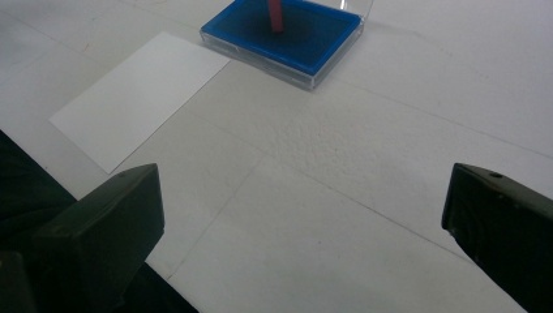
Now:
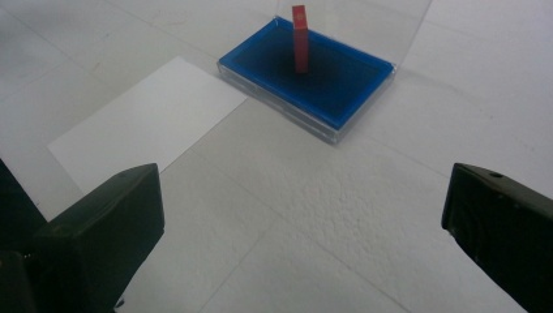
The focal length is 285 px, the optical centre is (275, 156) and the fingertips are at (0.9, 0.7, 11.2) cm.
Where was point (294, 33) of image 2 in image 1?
out of view
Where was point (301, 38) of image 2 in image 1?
[275, 2]
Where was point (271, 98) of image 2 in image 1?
[252, 57]
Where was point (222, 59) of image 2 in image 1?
[204, 27]
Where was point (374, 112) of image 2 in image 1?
[347, 61]
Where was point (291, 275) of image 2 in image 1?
[279, 199]
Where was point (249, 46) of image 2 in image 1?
[228, 13]
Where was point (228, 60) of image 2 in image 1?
[210, 27]
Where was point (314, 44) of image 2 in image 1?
[287, 6]
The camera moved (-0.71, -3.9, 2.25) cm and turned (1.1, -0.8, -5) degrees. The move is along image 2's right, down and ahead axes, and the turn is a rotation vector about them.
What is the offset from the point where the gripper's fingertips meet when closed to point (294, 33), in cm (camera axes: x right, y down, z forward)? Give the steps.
Match in image 1: out of view, so can't triangulate
Depth by eye ≈ 21.5 cm
Right of the camera = (x - centre x) × depth / focal length = (294 - 275) × 21.5 / 285 = 1.4 cm
Down from the camera = (y - centre y) × depth / focal length = (33 - 156) × 21.5 / 285 = -9.3 cm
Offset = (right, down, depth) - fingertips = (1.4, -9.3, 21.5) - (0.9, 0.7, 11.2) = (0.5, -10.0, 10.3) cm
Is that point where the fingertips would close? no
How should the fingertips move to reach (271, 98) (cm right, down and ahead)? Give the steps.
Match in image 1: (252, 57)
Lens distortion: small
With the camera's turn undone = (252, 57) rotated by (-1.1, 0.8, 5) degrees = (265, 62)
Shift in y = 62 - 98 = -36 px
Pixels from centre = 62 - 156 = -94 px
Depth = (focal length × move down - pixels from centre × move ahead) / shift = (285 × (-3.9) - (-94) × 2.25) / (-36) = (-1111.5 - (-211.5)) / (-36) = -900 / (-36) = 25.0 cm
Right of the camera = (x - centre x) × depth / focal length = (271 - 275) × 25.0 / 285 = -0.4 cm
Down from the camera = (y - centre y) × depth / focal length = (98 - 156) × 25.0 / 285 = -5.1 cm
Offset = (right, down, depth) - fingertips = (-0.4, -5.1, 25.0) - (0.9, 0.7, 11.2) = (-1.3, -5.8, 13.8) cm
Is that point where the fingertips would close? no
